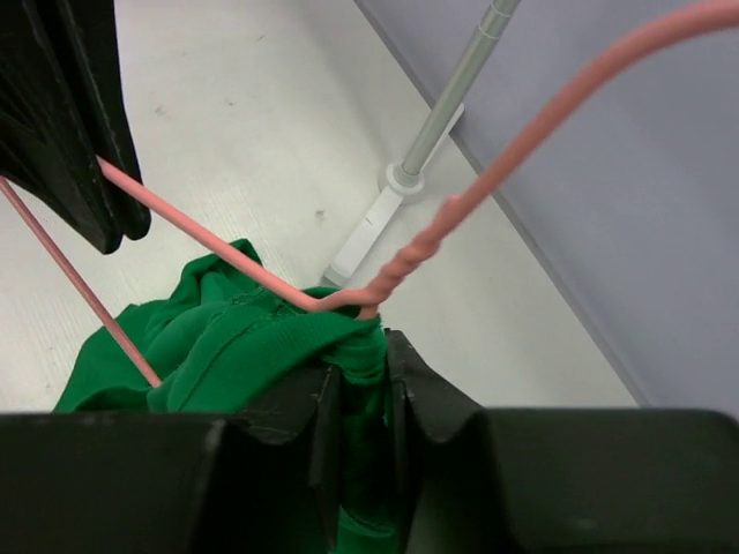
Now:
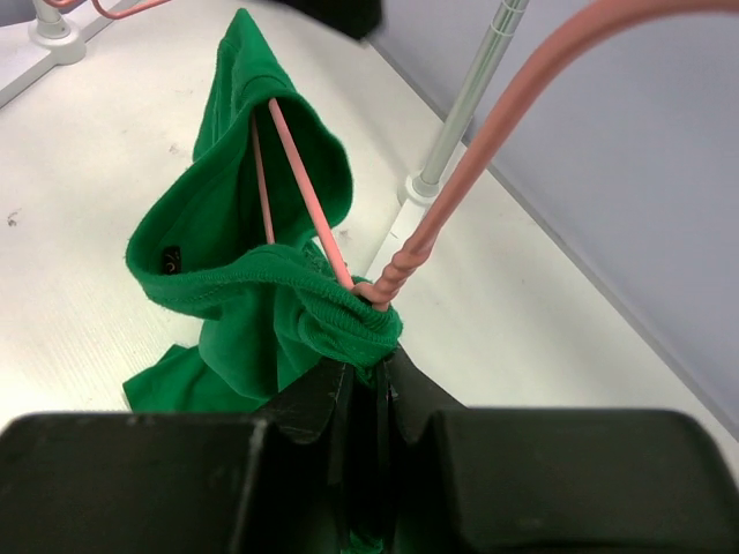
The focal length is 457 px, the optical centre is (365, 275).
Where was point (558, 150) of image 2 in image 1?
[540, 155]
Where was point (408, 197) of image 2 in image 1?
[387, 185]
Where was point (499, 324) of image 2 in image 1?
[461, 319]
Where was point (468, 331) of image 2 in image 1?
[429, 322]
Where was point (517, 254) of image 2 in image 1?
[489, 252]
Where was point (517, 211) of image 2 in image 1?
[495, 210]
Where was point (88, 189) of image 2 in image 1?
hidden
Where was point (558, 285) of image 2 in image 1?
[524, 287]
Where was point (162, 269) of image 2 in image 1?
moved
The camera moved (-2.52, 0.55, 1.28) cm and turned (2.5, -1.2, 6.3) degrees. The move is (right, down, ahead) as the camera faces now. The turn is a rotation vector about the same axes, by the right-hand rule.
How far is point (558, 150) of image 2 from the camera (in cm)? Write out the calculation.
Same point in image 1: (540, 155)
Lens distortion: small
Corrected for the turn = (540, 155) rotated by (-2.5, 1.2, -6.3) degrees = (536, 156)
Parallax in x = 536 - 558 = -22 px
Pixels from centre = 536 - 365 = 171 px
Depth = (focal length × move right - pixels from centre × move ahead) / parallax = (457 × (-2.52) - 171 × 1.28) / (-22) = (-1151.64 - 218.88) / (-22) = -1370.52 / (-22) = 62.3 cm
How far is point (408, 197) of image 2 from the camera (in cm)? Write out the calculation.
Same point in image 1: (387, 185)
Lens distortion: small
Corrected for the turn = (387, 185) rotated by (-2.5, 1.2, -6.3) degrees = (388, 203)
Parallax in x = 388 - 408 = -20 px
Pixels from centre = 388 - 365 = 23 px
Depth = (focal length × move right - pixels from centre × move ahead) / parallax = (457 × (-2.52) - 23 × 1.28) / (-20) = (-1151.64 - 29.44) / (-20) = -1181.08 / (-20) = 59.1 cm
